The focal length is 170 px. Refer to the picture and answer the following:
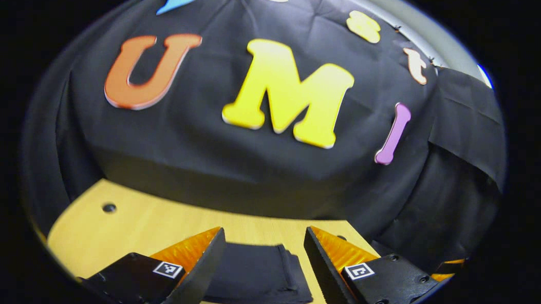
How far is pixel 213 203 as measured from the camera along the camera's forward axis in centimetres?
49.6

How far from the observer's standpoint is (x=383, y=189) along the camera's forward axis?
0.619 meters

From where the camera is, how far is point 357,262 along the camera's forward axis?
0.215ft

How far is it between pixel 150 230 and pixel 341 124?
26.64 inches

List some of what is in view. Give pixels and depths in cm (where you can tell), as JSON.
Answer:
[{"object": "jeans", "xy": [256, 281]}, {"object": "black cloth wall", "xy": [230, 172], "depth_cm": 45.6}, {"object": "table", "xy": [147, 223], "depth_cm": 33.7}]

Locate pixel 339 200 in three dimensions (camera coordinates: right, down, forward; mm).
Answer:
(273, 210, 582)

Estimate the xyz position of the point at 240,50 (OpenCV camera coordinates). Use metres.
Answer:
(-0.086, -0.337, 0.385)

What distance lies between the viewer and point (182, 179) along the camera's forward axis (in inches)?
17.27

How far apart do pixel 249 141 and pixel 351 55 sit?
1.619 feet

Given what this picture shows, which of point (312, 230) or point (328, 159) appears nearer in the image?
point (312, 230)

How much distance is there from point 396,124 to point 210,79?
2.256ft

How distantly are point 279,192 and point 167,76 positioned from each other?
53.7cm

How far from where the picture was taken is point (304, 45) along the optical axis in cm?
40.6

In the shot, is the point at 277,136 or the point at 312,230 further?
the point at 277,136

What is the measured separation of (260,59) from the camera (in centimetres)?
39.5

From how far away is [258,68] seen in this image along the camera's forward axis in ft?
1.317

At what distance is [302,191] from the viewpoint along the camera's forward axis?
20.50 inches
